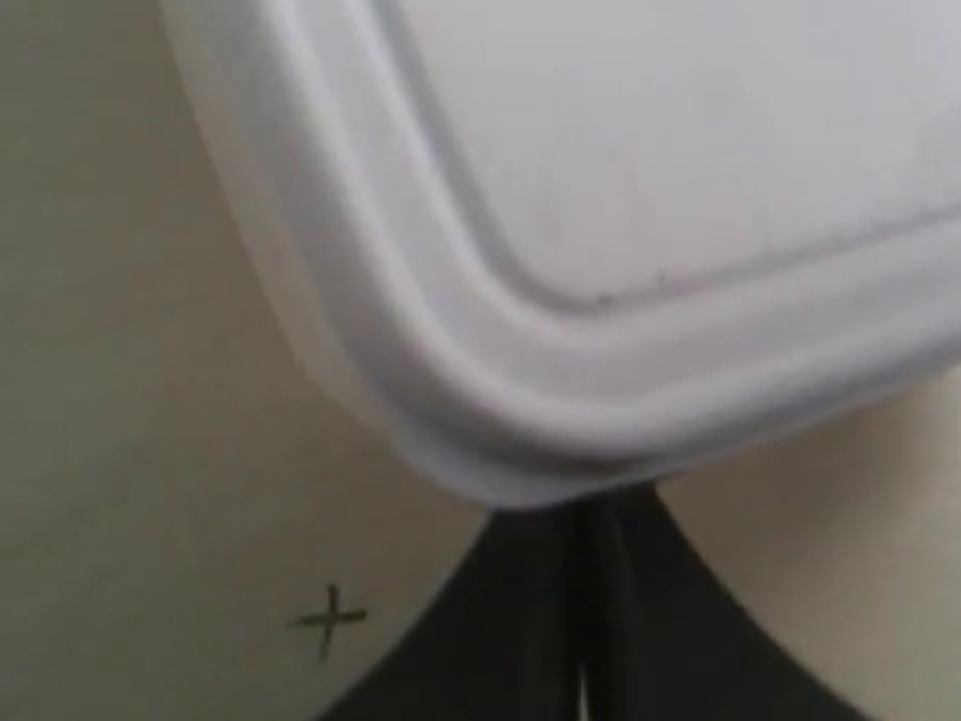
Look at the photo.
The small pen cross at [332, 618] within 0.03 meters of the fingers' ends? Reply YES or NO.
NO
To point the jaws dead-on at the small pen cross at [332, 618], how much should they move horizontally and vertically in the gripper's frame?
left by 0.035 meters and down by 0.028 meters
